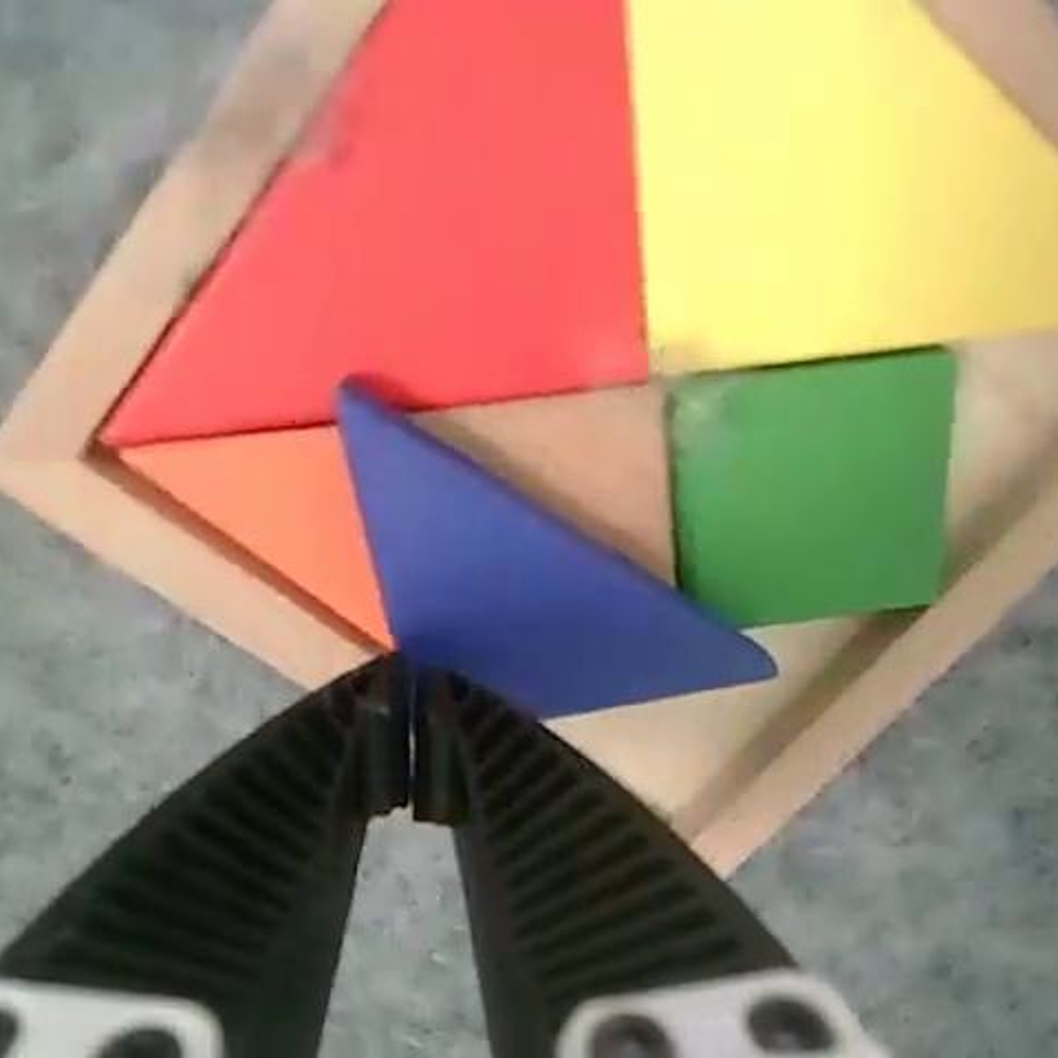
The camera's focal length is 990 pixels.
The green square width?
[1] 0.04m
[2] 0.02m

1

Camera-to-green square range?
[1] 0.19m
[2] 0.09m
[3] 0.13m
[4] 0.26m

3

Please give distance of the orange triangle at pixel (x=263, y=519) from the tray at pixel (x=54, y=474). No need to be exact.

0.03m

What is the distance between the green square at pixel (x=816, y=488) and the yellow triangle at pixel (x=847, y=157), measured point to point?
[1] 0.08m
[2] 0.04m

2

Range to the orange triangle at pixel (x=263, y=519)?
[1] 0.13m
[2] 0.25m
[3] 0.07m
[4] 0.03m

1

